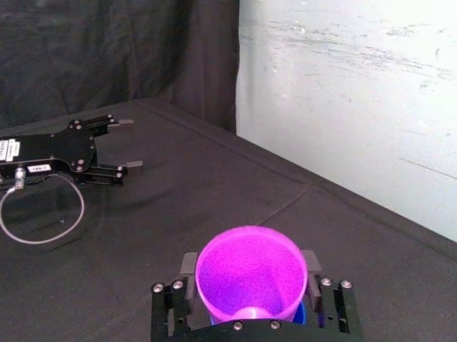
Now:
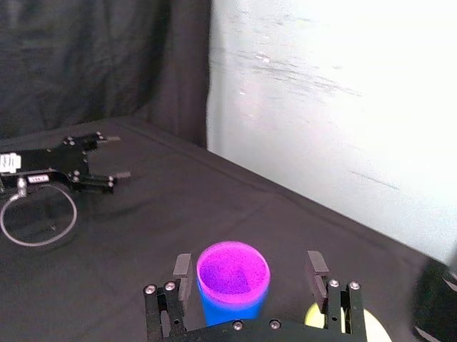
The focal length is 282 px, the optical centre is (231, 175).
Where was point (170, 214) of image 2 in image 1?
[190, 208]
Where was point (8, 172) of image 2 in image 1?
[4, 160]
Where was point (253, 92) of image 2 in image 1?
[288, 69]
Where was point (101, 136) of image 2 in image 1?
[111, 119]
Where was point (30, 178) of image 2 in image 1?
[30, 167]
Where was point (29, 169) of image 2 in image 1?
[28, 157]
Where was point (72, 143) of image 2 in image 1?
[78, 127]
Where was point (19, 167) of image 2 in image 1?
[17, 154]
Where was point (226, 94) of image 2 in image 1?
[257, 72]
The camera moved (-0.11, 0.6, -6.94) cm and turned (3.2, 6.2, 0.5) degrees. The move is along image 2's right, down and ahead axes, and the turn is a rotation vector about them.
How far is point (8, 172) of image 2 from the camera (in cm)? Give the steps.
Match in image 1: (4, 160)
Lens distortion: small
Without the rotation = (4, 160) rotated by (-3.2, -6.2, -0.5) degrees = (-51, 177)
Disparity in x = -51 - 8 = -59 px
Pixels from centre = -51 - 231 = -282 px
Depth = (focal length * move right - pixels from centre * move ahead) / disparity = (282 * (-0.11) - (-282) * (-6.94)) / (-59) = (-31.02 - 1957.08) / (-59) = -1988.1 / (-59) = 33.7 cm
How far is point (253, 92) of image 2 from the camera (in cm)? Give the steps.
Match in image 1: (288, 69)
Lens distortion: small
Without the rotation = (288, 69) rotated by (-3.2, -6.2, -0.5) degrees = (255, 88)
Disparity in y = 88 - 92 = -4 px, too small to triangulate
Depth ~ 85.7 cm
